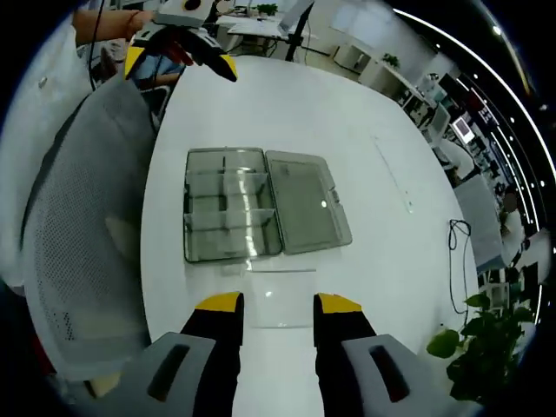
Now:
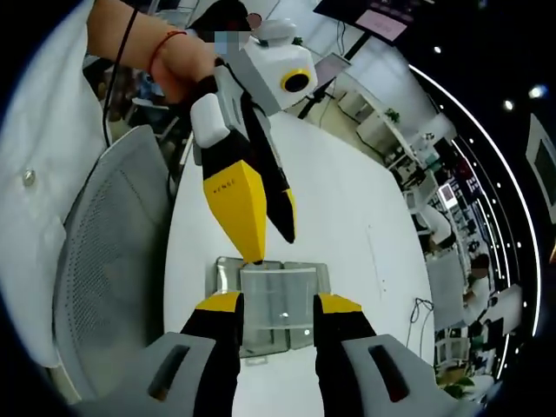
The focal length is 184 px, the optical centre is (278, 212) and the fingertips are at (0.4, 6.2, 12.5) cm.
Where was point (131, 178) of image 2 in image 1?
[113, 112]
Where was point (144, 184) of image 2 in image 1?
[127, 118]
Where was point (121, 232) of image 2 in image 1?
[103, 163]
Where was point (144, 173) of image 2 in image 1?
[126, 109]
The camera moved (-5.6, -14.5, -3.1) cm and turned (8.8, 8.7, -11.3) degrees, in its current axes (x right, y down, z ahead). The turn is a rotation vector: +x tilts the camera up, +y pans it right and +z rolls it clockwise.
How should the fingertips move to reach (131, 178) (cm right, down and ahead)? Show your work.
Same point in image 1: (113, 112)
Lens distortion: too large to triangulate
Estimated depth ≈ 19.3 cm
Right of the camera ≈ -20.5 cm
Down from the camera ≈ -4.7 cm
Offset = (right, down, depth) - fingertips = (-20.5, -4.7, 19.3) - (0.4, 6.2, 12.5) = (-20.9, -10.9, 6.8) cm
Would the fingertips close on that exact spot? no
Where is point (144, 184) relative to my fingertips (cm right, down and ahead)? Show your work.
Same point in image 1: (127, 118)
Lens distortion: too large to triangulate
Estimated depth ≈ 22.5 cm
Right of the camera ≈ -20.5 cm
Down from the camera ≈ -4.3 cm
Offset = (right, down, depth) - fingertips = (-20.5, -4.3, 22.5) - (0.4, 6.2, 12.5) = (-20.9, -10.5, 10.0) cm
Would the fingertips close on that exact spot? no
